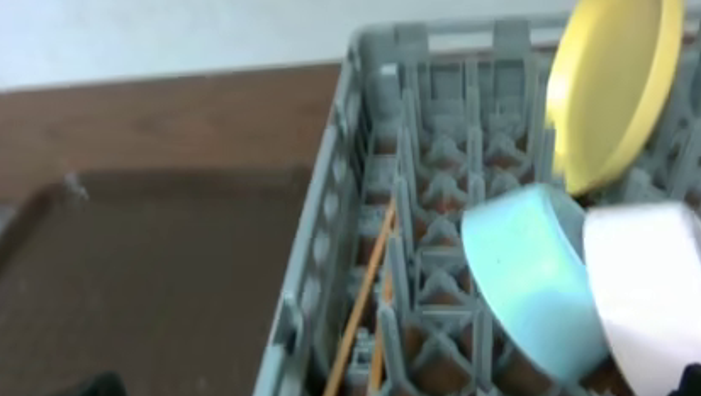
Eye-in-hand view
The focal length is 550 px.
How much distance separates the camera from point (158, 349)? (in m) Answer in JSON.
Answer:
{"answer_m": 0.408}
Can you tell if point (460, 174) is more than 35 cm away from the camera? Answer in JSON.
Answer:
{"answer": true}
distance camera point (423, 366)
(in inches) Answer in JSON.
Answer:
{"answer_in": 14.1}
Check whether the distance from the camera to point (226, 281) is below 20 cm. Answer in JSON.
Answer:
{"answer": false}
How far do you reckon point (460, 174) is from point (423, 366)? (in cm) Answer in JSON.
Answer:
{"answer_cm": 18.7}
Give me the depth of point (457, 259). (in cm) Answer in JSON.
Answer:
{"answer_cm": 41.1}
